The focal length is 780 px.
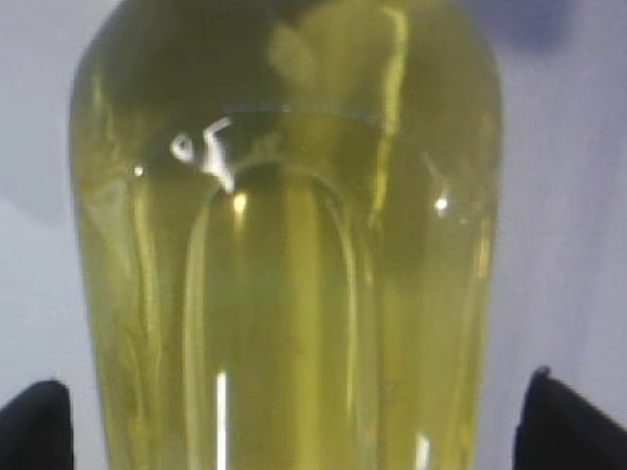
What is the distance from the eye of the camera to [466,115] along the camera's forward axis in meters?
0.151

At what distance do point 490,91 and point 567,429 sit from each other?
7.1cm

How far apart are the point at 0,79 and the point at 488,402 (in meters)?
0.126

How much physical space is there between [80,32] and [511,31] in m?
0.080

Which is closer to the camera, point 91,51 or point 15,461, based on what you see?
point 15,461

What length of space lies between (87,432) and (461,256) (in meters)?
0.098

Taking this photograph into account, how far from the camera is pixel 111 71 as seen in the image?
14.6cm

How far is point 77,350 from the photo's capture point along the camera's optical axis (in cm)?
17.8

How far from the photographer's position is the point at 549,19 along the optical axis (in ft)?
0.478

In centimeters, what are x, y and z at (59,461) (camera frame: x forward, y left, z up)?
(11.1, 3.6, -3.2)

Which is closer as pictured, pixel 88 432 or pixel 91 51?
pixel 91 51

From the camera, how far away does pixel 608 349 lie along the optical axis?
0.176 meters

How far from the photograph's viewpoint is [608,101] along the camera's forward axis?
15.2 cm

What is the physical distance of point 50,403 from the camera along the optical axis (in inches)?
4.21

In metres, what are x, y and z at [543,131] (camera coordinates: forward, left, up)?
(0.155, -0.044, 0.020)

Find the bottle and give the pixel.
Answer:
[288, 302]

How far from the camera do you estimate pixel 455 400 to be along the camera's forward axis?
0.178 m
